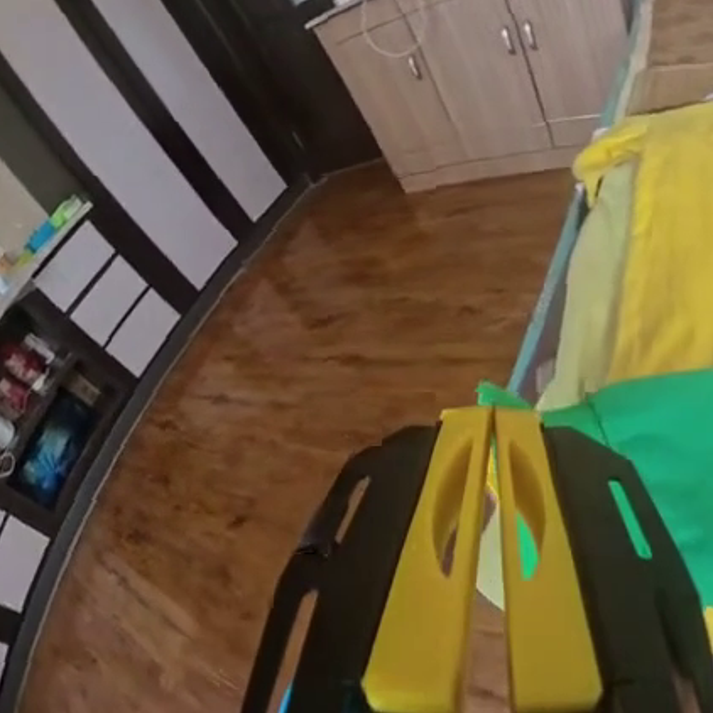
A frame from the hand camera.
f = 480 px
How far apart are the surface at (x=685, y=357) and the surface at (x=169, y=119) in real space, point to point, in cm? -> That's roughly 274.1 cm.
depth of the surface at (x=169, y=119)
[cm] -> 237.2 cm.
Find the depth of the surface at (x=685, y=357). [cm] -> About 30.7 cm.
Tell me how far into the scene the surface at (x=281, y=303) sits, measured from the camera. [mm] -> 2245 mm.
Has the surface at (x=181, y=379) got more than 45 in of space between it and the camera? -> yep
